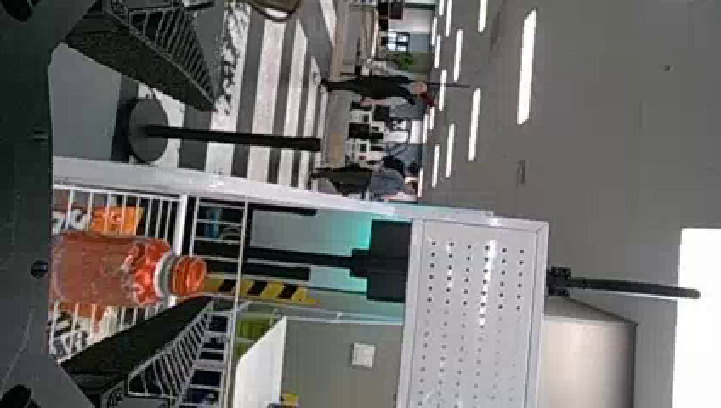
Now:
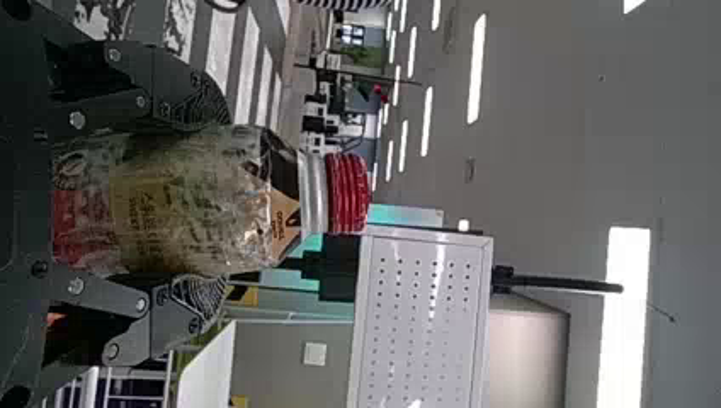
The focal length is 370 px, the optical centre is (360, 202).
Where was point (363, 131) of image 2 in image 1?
[408, 137]
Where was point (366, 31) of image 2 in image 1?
[411, 37]
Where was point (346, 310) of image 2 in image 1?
[393, 310]
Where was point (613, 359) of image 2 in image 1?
[691, 375]
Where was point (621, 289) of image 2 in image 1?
[697, 295]
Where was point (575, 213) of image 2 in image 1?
[640, 214]
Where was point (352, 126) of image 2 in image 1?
[398, 132]
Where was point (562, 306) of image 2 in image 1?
[628, 315]
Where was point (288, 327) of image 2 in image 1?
[336, 327]
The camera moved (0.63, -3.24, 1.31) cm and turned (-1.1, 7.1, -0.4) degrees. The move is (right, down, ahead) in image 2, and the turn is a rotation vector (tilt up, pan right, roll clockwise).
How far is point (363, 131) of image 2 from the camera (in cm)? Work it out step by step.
Match in image 1: (408, 137)
Lens distortion: small
With the camera's turn undone = (408, 137) rotated by (1.1, -7.1, 0.4) degrees = (362, 130)
Shift in x = 362 - 363 = -1 px, too small to triangulate
Estimated depth: about 938.5 cm
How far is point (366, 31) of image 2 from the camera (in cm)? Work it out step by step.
Match in image 1: (411, 37)
Lens distortion: small
With the camera's turn undone = (411, 37) rotated by (1.1, -7.1, 0.4) degrees = (366, 30)
Shift in y = 30 - 31 = -1 px, too small to triangulate
Estimated depth: about 788.8 cm
